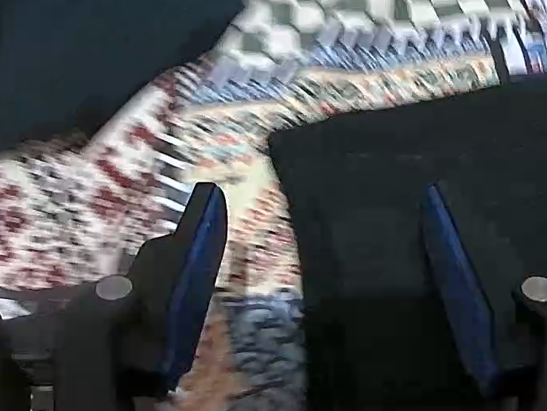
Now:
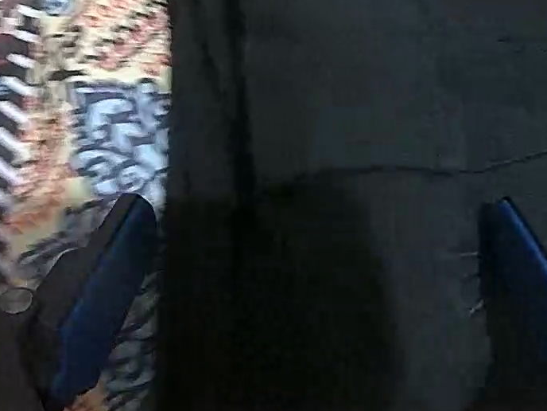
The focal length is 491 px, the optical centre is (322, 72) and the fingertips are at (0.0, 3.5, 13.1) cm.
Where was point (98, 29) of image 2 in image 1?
[235, 249]
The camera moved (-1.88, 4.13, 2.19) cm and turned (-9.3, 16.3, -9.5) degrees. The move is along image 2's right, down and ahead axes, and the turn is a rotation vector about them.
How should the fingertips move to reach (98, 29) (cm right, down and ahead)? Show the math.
Same point in image 1: (235, 249)
Lens distortion: too large to triangulate
Depth ≈ 13.9 cm
Right of the camera ≈ -6.9 cm
Down from the camera ≈ -1.3 cm
Offset = (right, down, depth) - fingertips = (-6.9, -1.3, 13.9) - (0.0, 3.5, 13.1) = (-6.9, -4.8, 0.8) cm
Between the fingers? no
